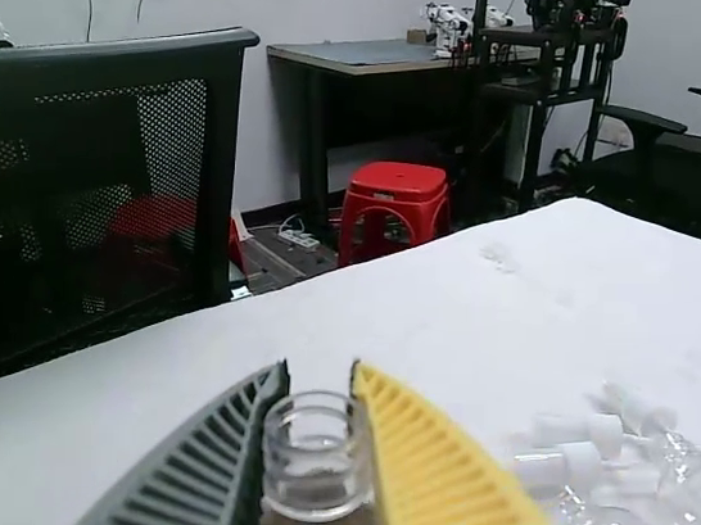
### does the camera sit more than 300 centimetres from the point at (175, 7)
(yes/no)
No.

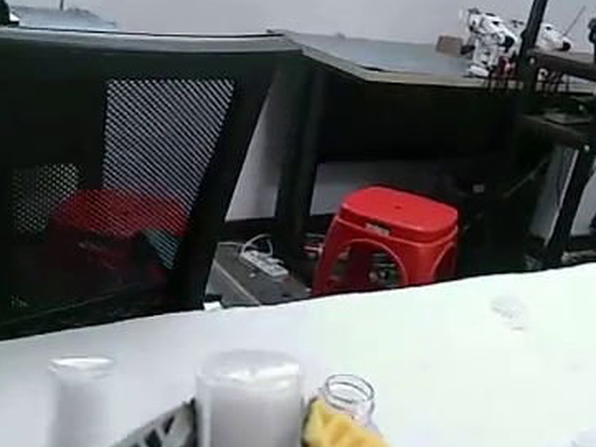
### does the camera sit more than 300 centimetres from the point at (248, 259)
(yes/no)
No.

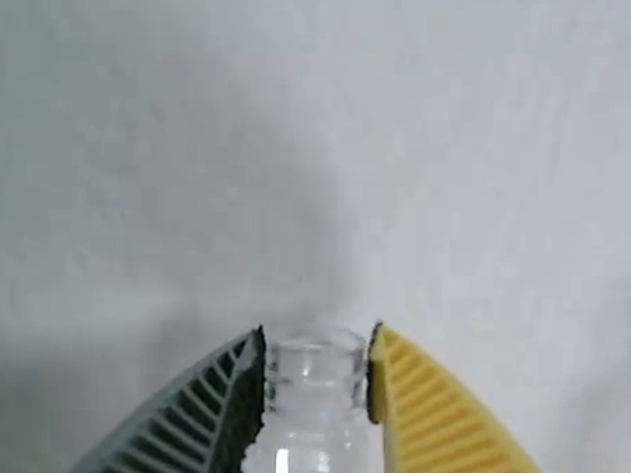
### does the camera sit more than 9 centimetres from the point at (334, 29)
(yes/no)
Yes.

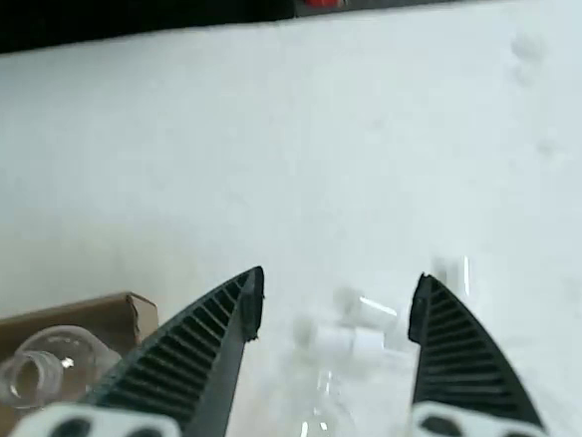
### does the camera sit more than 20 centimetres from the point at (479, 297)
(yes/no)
Yes.

